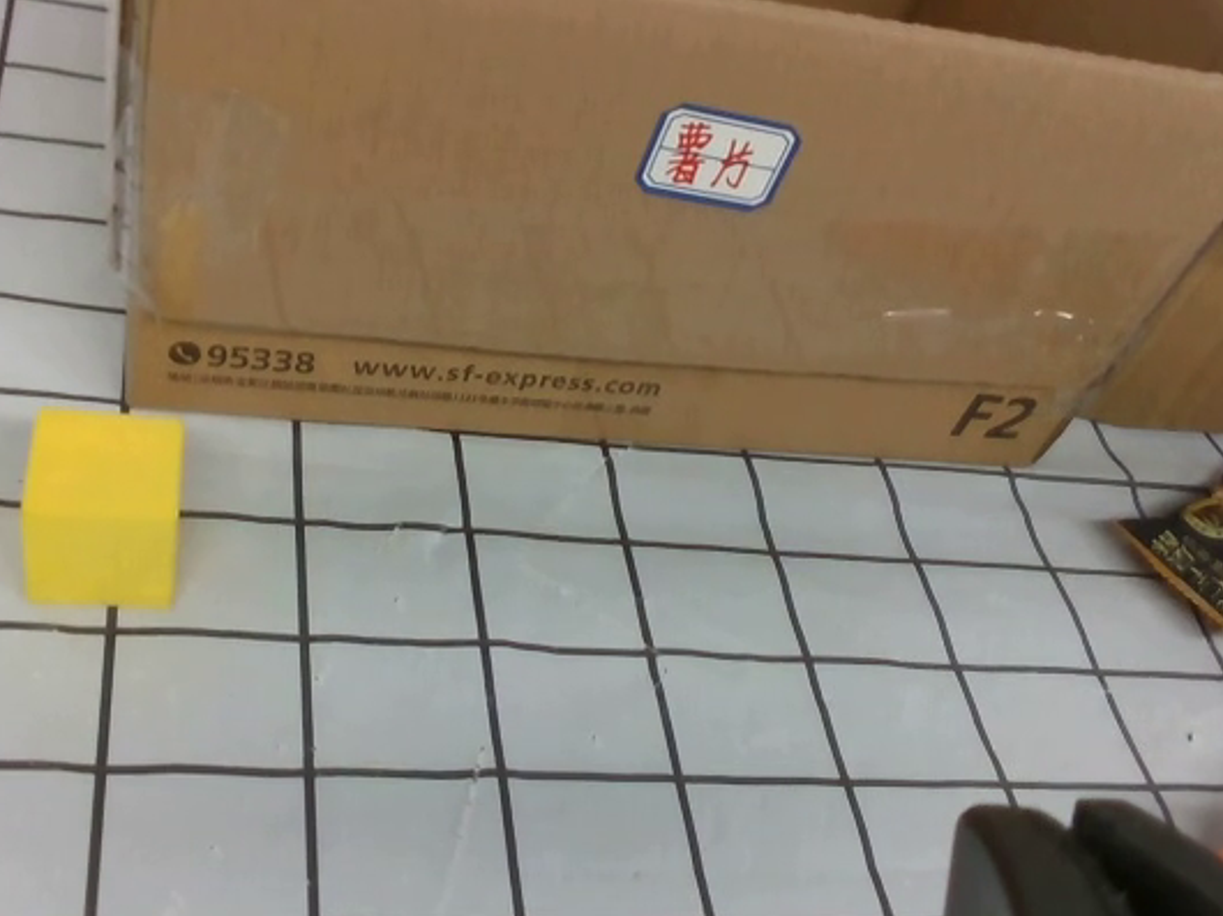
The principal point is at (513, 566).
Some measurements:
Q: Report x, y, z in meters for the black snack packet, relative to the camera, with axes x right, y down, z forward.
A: 0.226, -0.006, 0.465
